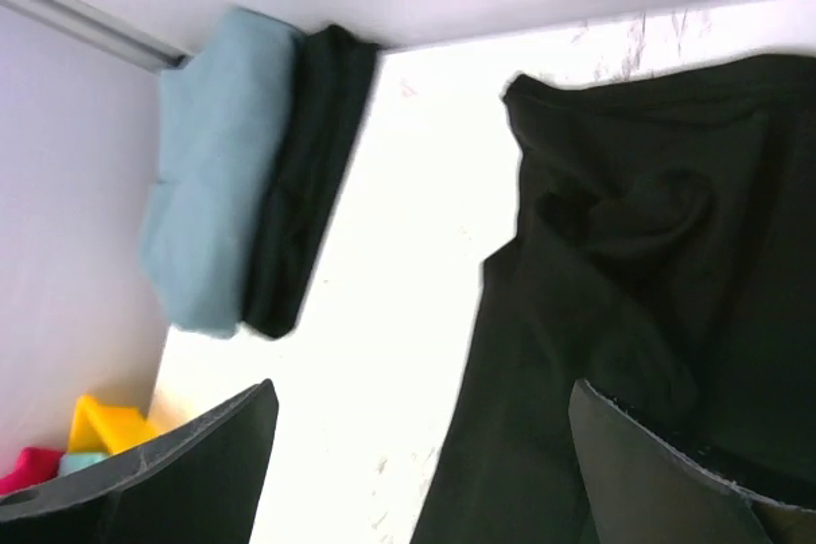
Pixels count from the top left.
Query: If the robot kept only the left half of the image, would the part of the grey-blue cloth @ [229, 101] still be visible?
[a] no [b] yes
Result: [b]
Query: Laying a cloth over one half of the frame, left or right, which half leaves the part of the grey-blue cloth @ [229, 101] uncovered?
[a] right [b] left
Result: [a]
Query: If the camera rolled a half turn around its lens axis, which side of the image would the black cloth @ [675, 191] be on, right or left?
[a] right [b] left
Result: [b]
